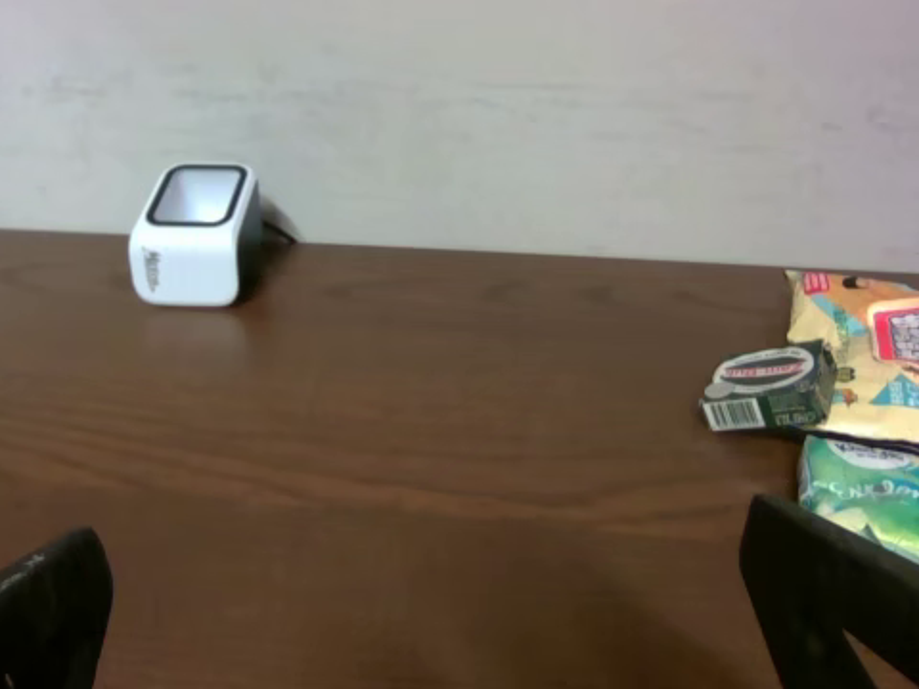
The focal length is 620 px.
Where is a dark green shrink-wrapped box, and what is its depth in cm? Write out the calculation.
Position in the image: (768, 391)
Edge pixels: (762, 351), (775, 427)
Span in the image = √((775 - 762)² + (427 - 351)²) = 77 px
Physical span ≈ 4.4 cm
Depth = focal length × physical span / span in the image = 620 × 4.4 / 77 = 35.4 cm
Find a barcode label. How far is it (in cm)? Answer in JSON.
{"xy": [734, 414], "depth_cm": 36.1}
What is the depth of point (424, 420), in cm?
38.5
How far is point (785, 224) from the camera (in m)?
0.548
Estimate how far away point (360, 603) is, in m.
0.276
